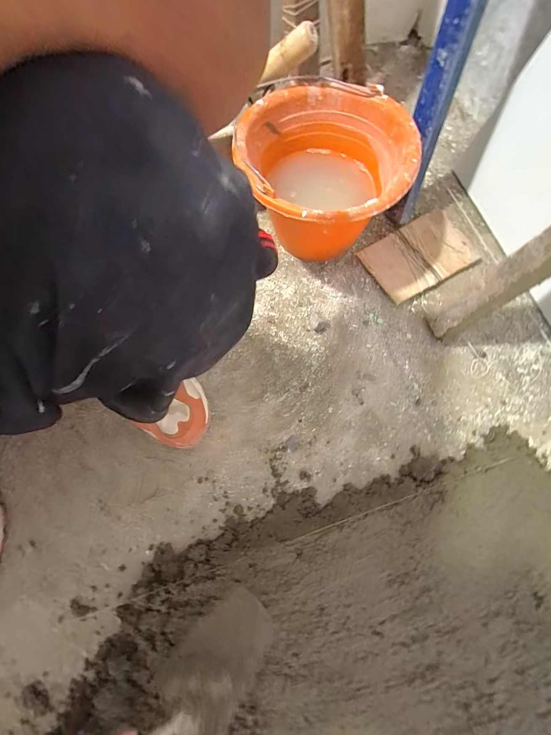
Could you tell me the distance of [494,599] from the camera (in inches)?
15.75

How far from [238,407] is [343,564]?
0.26 m

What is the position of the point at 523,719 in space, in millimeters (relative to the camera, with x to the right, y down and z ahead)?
(286, 404, 367)

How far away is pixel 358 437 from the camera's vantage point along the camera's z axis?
49.8 cm

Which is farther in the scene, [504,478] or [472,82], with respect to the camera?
[472,82]

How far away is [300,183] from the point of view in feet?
1.88

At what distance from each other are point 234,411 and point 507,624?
0.44m

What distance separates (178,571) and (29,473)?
28.3 cm

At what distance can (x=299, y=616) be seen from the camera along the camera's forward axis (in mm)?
401

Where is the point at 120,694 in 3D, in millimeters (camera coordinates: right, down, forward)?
(-186, 394, 385)

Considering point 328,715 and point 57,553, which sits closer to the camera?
point 328,715

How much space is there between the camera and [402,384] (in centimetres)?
51.7

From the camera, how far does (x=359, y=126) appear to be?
50.6 cm

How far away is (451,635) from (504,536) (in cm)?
13.7

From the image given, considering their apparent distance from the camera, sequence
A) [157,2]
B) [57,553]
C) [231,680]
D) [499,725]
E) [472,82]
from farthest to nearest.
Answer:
[472,82]
[57,553]
[499,725]
[231,680]
[157,2]

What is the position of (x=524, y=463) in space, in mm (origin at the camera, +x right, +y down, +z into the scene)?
(347, 134, 446)

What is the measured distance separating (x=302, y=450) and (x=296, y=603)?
193mm

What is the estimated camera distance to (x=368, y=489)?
0.47m

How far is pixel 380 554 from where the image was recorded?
1.369 feet

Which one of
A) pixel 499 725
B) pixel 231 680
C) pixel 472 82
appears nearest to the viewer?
pixel 231 680

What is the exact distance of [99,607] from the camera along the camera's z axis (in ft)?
1.47

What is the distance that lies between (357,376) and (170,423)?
29.7cm

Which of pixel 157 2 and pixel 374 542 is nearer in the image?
pixel 157 2
